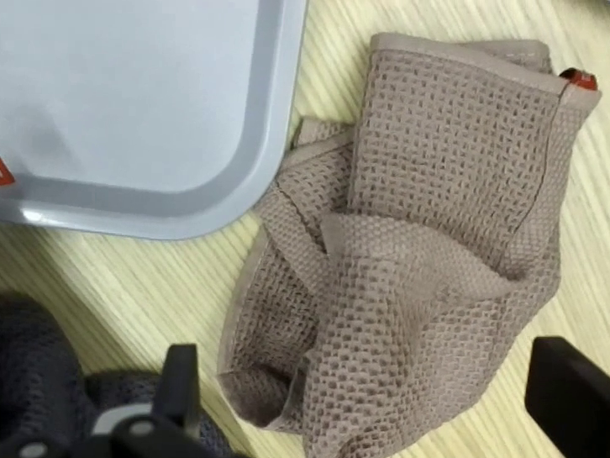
compared to the dark blue-grey towel @ x=34, y=360, the crumpled brown waffle-weave towel @ x=454, y=144 is more to the right in this shot.
The crumpled brown waffle-weave towel @ x=454, y=144 lies, in relation to the grey tray @ x=41, y=101, on the right side of it in the image.
the on-screen vertical direction for getting the dark blue-grey towel @ x=34, y=360 to the grey tray @ x=41, y=101 is up
